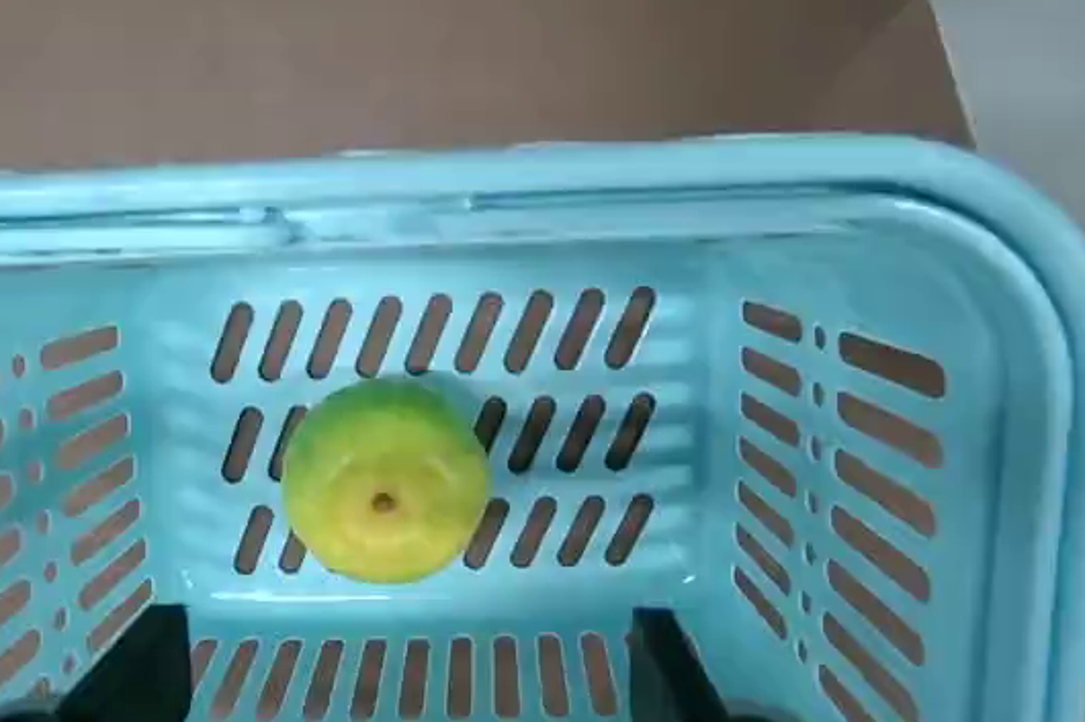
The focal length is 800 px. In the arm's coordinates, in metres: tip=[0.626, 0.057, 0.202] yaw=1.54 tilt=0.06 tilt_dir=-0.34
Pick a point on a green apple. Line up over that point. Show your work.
Green apple: at (387, 483)
Going straight down, the gripper lands at: (448, 423)
Offset right in the image: about -0.021 m
Offset up in the image: about -0.019 m
Image right, in the arm's axes = (cos(yaw), sin(yaw)) = (cos(1.54), sin(1.54)) = (0.031, 1.000)
Image up, in the arm's axes = (-sin(yaw), cos(yaw)) = (-1.000, 0.031)
Move = offset right * image right + offset up * image up = -0.021 * (0.031, 1.000) + (-0.019) * (-1.000, 0.031) = (0.018, -0.022) m
Target = tip + move = (0.626, 0.057) + (0.018, -0.022) = (0.644, 0.035) m
Distance to move = sqrt(0.018^2 + (-0.022)^2) = 0.028 m
Already lined up (within 0.02 m)? 0.028 >= 0.02, so no
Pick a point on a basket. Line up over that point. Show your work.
Basket: at (617, 170)
Going straight down, the gripper lands at: (448, 423)
Offset right in the image: about 0.040 m
Offset up in the image: about 0.087 m
Image right, in the arm's axes = (cos(yaw), sin(yaw)) = (cos(1.54), sin(1.54)) = (0.031, 1.000)
Image up, in the arm's axes = (-sin(yaw), cos(yaw)) = (-1.000, 0.031)
Move = offset right * image right + offset up * image up = 0.040 * (0.031, 1.000) + 0.087 * (-1.000, 0.031) = (-0.086, 0.043) m
Target = tip + move = (0.626, 0.057) + (-0.086, 0.043) = (0.540, 0.100) m
Distance to move = sqrt((-0.086)^2 + 0.043^2) = 0.096 m
Already lined up (within 0.02 m)? 0.096 >= 0.02, so no
